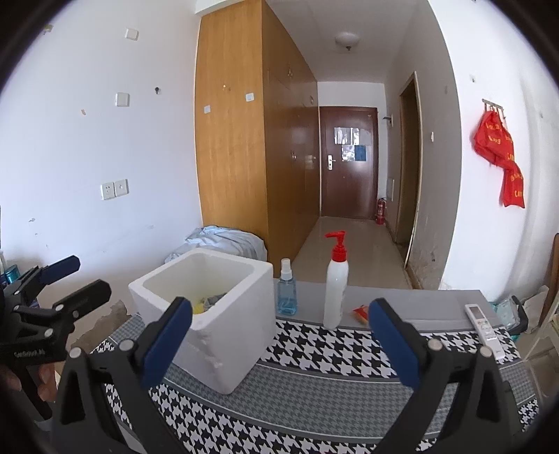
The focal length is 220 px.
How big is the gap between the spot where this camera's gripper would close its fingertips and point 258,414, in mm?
245

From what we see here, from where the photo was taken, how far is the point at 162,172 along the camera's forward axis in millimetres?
1217

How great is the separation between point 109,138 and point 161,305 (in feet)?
3.70

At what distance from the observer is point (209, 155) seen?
57.99 inches

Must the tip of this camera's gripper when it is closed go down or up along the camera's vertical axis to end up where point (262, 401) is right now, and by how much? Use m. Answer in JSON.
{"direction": "down", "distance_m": 0.211}

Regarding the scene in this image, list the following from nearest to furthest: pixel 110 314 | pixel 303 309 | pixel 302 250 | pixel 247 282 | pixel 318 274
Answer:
pixel 247 282 → pixel 303 309 → pixel 110 314 → pixel 318 274 → pixel 302 250

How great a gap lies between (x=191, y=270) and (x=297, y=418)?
1.048 ft

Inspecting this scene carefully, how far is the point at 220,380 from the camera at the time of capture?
0.790ft

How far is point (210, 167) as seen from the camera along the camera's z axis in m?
1.50

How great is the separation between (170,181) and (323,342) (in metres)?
1.38

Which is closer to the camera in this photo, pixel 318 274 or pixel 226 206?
pixel 226 206

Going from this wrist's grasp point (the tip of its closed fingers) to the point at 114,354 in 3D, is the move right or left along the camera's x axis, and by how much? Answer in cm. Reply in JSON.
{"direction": "left", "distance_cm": 6.4}

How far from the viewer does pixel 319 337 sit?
383 mm

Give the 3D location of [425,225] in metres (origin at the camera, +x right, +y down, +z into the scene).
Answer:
(1.258, -0.107, 1.541)

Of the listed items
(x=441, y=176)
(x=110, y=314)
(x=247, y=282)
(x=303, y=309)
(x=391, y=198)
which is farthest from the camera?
(x=391, y=198)

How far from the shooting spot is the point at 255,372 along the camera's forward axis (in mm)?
309

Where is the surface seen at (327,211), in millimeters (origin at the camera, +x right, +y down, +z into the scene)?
(885, -485, 3860)

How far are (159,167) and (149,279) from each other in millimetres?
1178

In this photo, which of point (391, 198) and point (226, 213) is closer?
point (226, 213)

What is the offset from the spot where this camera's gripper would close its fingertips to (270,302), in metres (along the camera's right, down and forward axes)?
(-0.016, 0.073, 0.219)

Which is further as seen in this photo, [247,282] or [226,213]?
[226,213]

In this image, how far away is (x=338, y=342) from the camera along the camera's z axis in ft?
1.20

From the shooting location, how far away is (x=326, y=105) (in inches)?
125.76

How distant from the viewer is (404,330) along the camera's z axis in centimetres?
7.3

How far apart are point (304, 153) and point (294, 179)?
561 mm

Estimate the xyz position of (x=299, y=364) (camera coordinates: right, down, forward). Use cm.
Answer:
(3.4, 22.0, 32.3)

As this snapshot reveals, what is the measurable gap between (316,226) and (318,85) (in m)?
2.58
